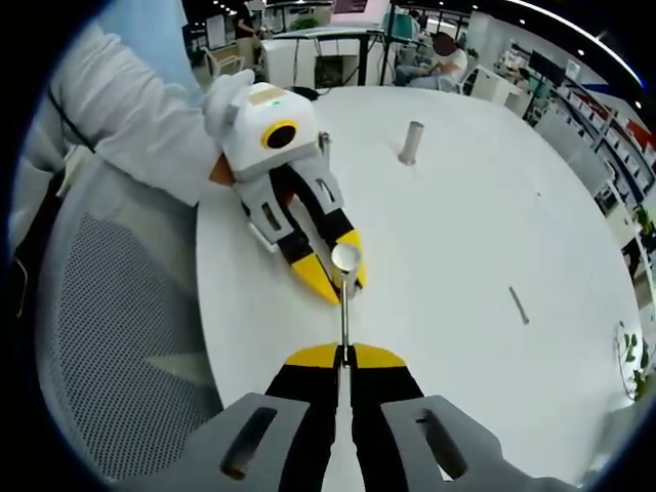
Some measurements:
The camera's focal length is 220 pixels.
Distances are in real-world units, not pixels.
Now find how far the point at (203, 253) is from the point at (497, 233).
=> 14.4 inches.
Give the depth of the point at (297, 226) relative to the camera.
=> 6.7 inches.
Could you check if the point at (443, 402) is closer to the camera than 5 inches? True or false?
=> True.
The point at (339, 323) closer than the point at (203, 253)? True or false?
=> True.
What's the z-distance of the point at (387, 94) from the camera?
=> 17.6 inches.
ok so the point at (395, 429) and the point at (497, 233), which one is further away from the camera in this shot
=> The point at (497, 233).
